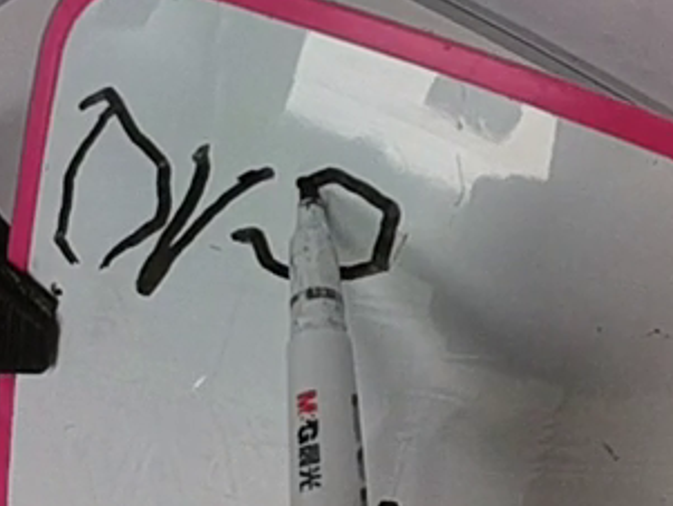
Q: How far is the marker at 320,417 from where the picture was taken? (Unit: centimeters)
A: Looks like 10.0 cm.
Q: how far away is the surface at 95,1 from the surface at 191,7
(Unit: centimeters)
A: Estimated: 2.3 cm.
Q: need distance the surface at 209,157 to the marker at 320,417
(Unit: centimeters)
A: Roughly 6.9 cm in a straight line.
Q: How far does the camera sit from the surface at 191,7? (Unit: centimeters)
A: Close to 14.3 cm.
